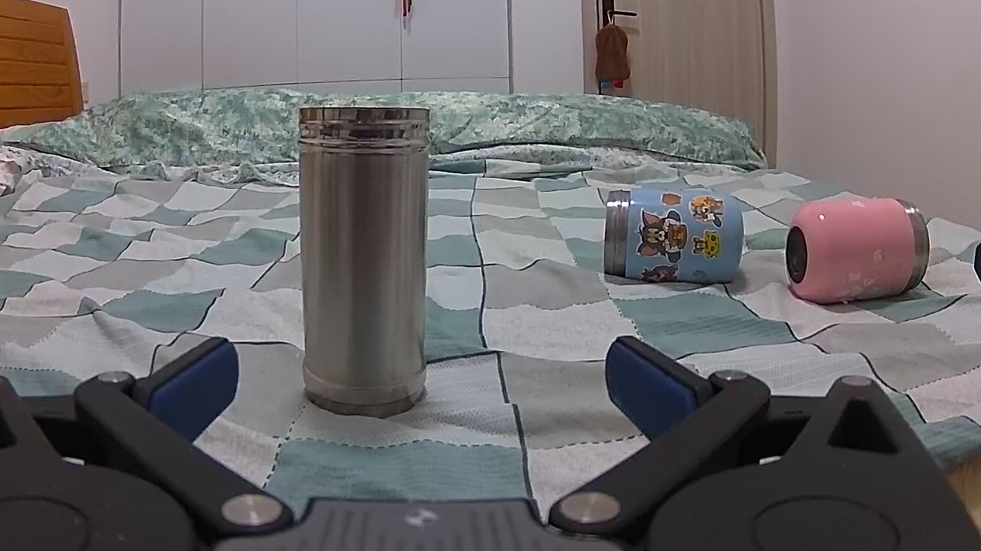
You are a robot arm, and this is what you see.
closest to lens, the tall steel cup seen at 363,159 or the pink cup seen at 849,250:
tall steel cup
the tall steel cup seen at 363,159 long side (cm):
14.4
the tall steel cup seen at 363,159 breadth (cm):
5.9
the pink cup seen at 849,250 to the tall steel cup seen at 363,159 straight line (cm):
36.4
